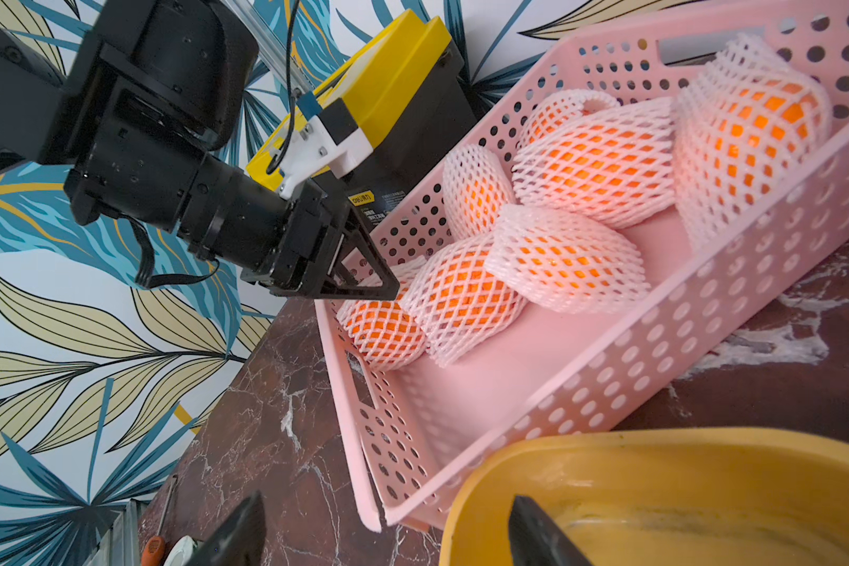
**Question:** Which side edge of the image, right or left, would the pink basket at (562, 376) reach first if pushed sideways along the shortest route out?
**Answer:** Right.

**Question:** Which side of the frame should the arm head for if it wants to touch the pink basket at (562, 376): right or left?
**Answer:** Right.

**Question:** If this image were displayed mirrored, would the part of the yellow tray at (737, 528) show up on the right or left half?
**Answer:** Left.

